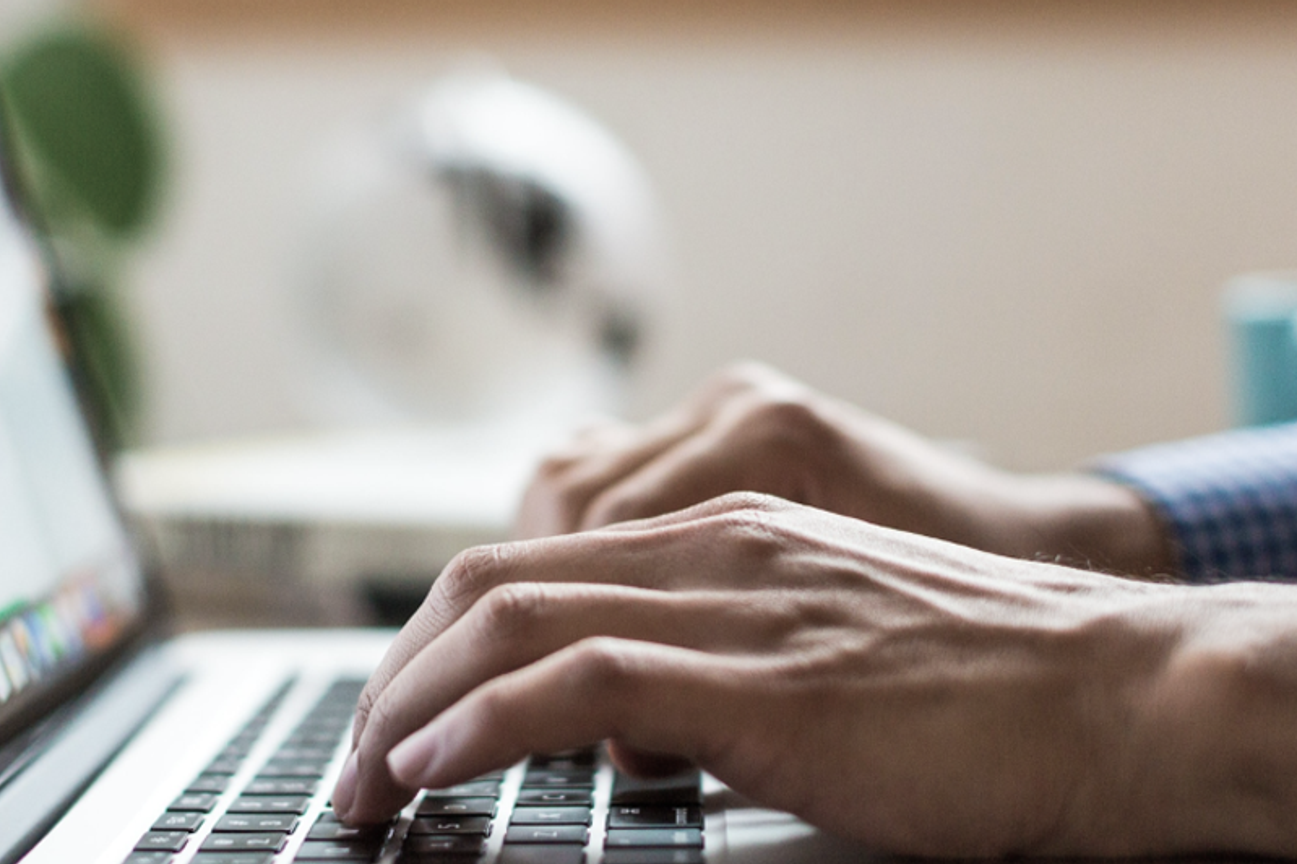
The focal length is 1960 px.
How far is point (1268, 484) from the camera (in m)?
0.497
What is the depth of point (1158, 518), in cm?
49.4
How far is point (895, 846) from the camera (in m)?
0.319
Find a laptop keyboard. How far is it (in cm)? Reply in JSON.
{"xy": [426, 837], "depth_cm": 33.3}
